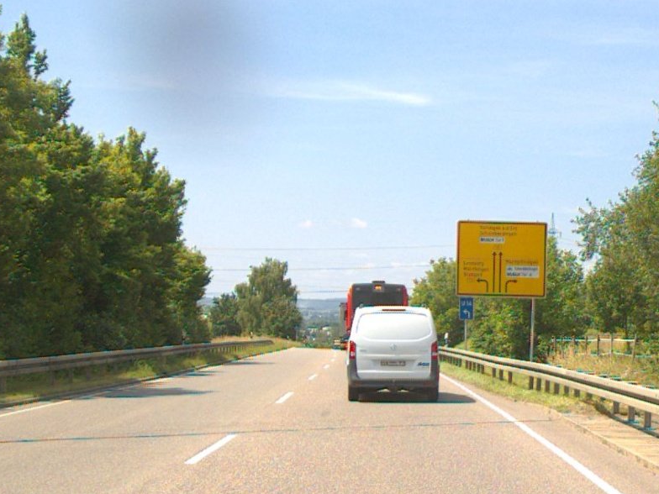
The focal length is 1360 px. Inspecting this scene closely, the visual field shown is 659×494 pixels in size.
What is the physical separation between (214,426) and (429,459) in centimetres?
616

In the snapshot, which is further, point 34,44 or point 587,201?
point 34,44

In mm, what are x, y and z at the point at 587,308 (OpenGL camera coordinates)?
(11474, -2624, -59789)

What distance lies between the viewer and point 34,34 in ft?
142

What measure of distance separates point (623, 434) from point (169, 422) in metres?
7.64

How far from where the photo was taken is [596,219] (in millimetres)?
37658

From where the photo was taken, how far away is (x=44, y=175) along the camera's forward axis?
35.8 m

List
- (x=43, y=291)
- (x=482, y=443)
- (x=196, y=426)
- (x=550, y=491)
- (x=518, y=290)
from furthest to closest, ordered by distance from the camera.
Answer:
1. (x=518, y=290)
2. (x=43, y=291)
3. (x=196, y=426)
4. (x=482, y=443)
5. (x=550, y=491)

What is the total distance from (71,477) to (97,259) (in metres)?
36.0

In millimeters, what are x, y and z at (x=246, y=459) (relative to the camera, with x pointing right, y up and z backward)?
(-948, -2321, -15608)

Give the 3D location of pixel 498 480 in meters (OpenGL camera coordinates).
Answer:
(1.67, -2.21, -13.32)

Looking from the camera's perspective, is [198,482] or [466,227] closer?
[198,482]

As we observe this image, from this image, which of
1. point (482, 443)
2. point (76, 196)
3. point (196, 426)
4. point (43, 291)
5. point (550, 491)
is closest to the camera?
point (550, 491)

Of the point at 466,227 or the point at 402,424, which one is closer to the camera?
the point at 402,424

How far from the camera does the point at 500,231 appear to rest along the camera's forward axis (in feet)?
185

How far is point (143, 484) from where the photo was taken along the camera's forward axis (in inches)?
513

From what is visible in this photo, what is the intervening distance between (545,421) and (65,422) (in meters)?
7.74

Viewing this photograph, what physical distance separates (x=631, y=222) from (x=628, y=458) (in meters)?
18.8

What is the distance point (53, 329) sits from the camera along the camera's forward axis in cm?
4621

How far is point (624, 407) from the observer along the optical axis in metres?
22.1

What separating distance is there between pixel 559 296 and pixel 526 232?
8.15 m

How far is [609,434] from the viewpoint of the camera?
59.3 ft

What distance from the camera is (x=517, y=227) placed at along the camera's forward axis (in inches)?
2216
